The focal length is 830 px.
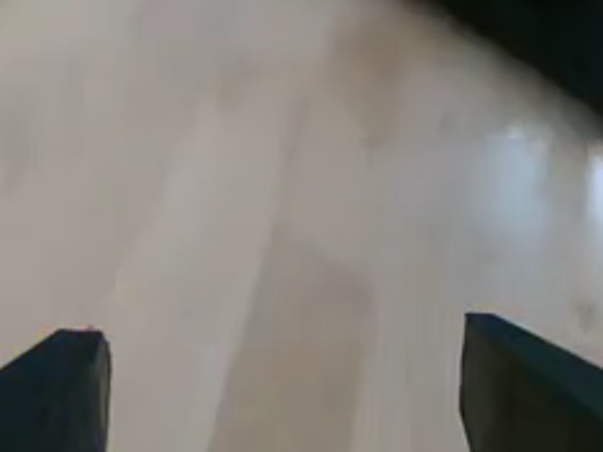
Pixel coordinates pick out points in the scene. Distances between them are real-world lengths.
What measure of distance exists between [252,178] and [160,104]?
4.8 cm

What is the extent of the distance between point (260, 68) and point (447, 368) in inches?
6.40

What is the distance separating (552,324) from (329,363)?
0.14 m

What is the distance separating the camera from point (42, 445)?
7.4 centimetres

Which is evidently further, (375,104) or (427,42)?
(427,42)

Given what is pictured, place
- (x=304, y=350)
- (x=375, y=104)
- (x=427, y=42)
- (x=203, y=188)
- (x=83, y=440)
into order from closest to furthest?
1. (x=83, y=440)
2. (x=304, y=350)
3. (x=203, y=188)
4. (x=375, y=104)
5. (x=427, y=42)

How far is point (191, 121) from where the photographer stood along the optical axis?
33.8cm

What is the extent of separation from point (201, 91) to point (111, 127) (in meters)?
0.06

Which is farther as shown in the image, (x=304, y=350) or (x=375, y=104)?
(x=375, y=104)

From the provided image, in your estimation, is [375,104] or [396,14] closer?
[375,104]

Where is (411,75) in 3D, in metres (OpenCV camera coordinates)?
(0.060, -0.085, 0.475)

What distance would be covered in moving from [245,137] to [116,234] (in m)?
0.09

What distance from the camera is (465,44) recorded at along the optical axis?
54.3 cm

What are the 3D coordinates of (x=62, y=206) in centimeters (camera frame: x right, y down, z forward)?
(-8.0, -0.6, 27.1)

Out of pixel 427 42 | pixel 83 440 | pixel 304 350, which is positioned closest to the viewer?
pixel 83 440

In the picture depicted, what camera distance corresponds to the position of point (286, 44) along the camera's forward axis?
1.381 ft

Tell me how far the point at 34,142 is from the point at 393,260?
156 millimetres

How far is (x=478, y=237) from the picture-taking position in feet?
1.31

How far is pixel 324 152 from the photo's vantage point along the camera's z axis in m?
0.38

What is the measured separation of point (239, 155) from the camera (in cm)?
34.2

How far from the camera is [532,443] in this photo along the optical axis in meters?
0.09

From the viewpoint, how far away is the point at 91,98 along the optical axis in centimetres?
31.4

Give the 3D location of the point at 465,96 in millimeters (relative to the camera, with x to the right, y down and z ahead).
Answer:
(93, -76, 494)
